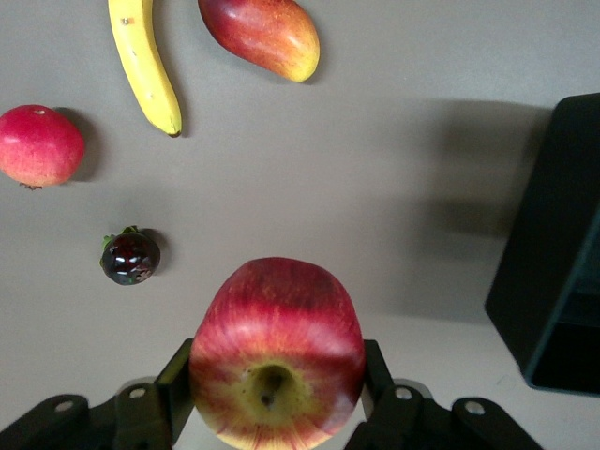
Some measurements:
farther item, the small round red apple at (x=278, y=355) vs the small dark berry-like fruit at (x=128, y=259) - the small dark berry-like fruit
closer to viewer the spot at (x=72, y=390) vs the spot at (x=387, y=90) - the spot at (x=387, y=90)
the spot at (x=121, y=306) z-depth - 47 centimeters
